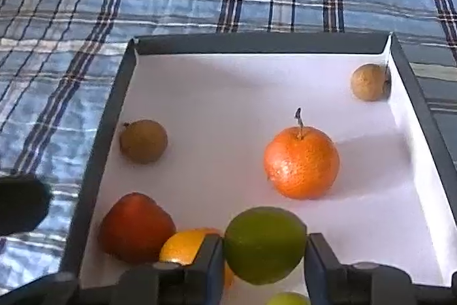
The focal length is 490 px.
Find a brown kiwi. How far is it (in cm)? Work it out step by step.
Pixel: (143, 142)
Opposite edges: (143, 119), (143, 164)
Apparent size = 164 - 119 = 45 px
Actual size ≈ 2.6 cm
Distance = focal length × actual size / apparent size = 490 × 2.6 / 45 = 28.3 cm
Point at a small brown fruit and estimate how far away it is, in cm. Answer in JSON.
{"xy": [368, 81], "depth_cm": 30.3}
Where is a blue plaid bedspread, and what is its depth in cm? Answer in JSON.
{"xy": [6, 39], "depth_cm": 37.8}
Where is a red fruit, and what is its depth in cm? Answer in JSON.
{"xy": [134, 226], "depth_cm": 20.7}
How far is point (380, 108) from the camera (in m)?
0.305
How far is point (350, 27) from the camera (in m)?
0.378
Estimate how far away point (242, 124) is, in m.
0.293
